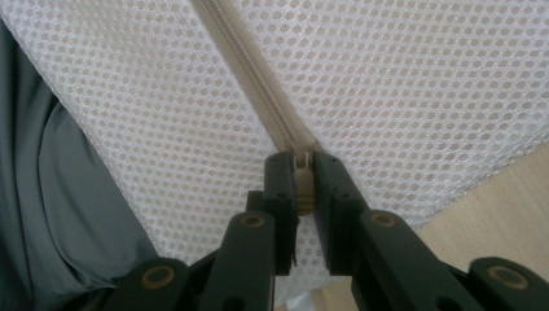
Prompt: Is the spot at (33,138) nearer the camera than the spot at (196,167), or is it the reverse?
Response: the spot at (196,167)

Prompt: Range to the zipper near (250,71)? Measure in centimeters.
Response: 9.7 centimetres

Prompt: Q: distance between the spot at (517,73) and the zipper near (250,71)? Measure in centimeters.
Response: 10.8 centimetres

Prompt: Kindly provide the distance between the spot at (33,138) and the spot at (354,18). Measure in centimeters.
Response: 21.5 centimetres

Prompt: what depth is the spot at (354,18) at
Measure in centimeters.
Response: 11.8 centimetres

